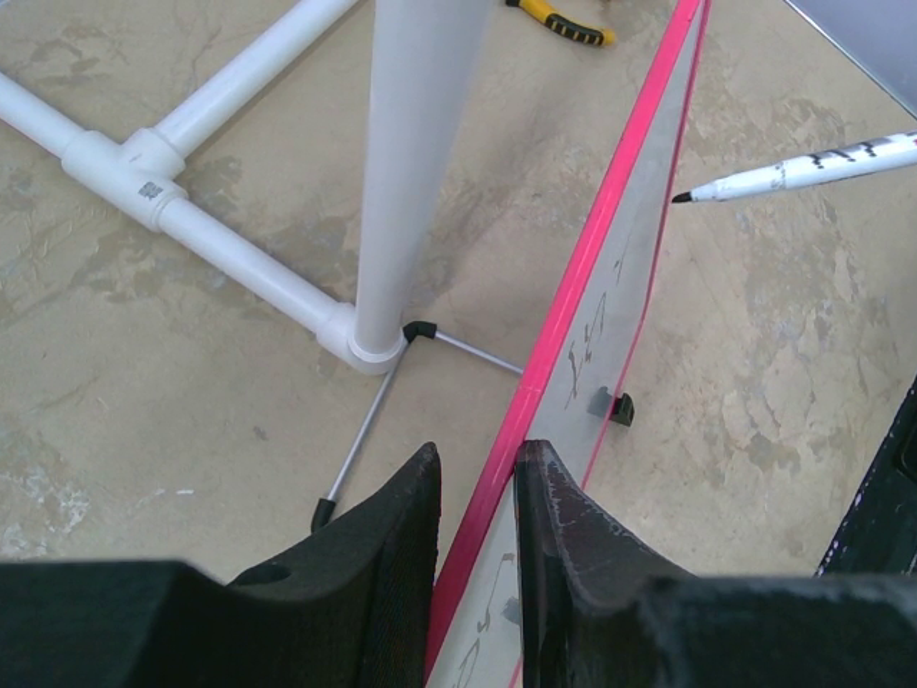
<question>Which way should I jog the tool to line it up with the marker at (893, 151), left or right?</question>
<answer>right</answer>
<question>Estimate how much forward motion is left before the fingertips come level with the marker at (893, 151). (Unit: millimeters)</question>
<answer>85</answer>
